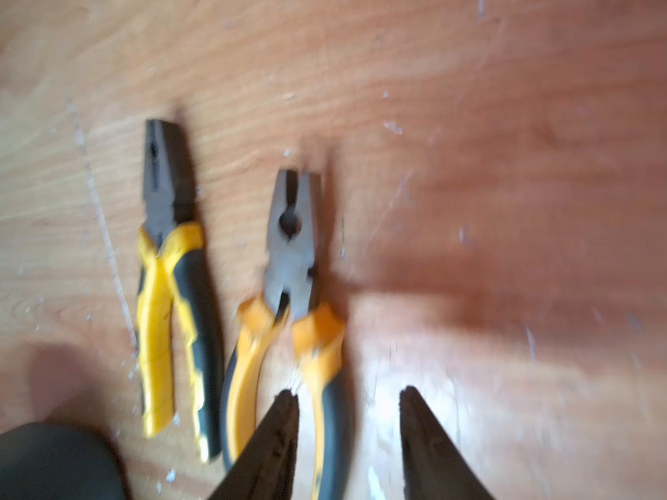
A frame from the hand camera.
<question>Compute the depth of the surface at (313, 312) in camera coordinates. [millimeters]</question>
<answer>Around 122 millimeters</answer>
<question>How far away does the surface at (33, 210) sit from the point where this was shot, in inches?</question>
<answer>Around 9.3 inches</answer>
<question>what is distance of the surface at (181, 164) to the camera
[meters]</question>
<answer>Around 0.151 meters</answer>
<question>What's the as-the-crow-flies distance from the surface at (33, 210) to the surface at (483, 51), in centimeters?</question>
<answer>Around 32.7 centimeters</answer>
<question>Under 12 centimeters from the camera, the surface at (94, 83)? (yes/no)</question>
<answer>No</answer>
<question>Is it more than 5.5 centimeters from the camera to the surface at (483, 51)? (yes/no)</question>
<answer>Yes</answer>
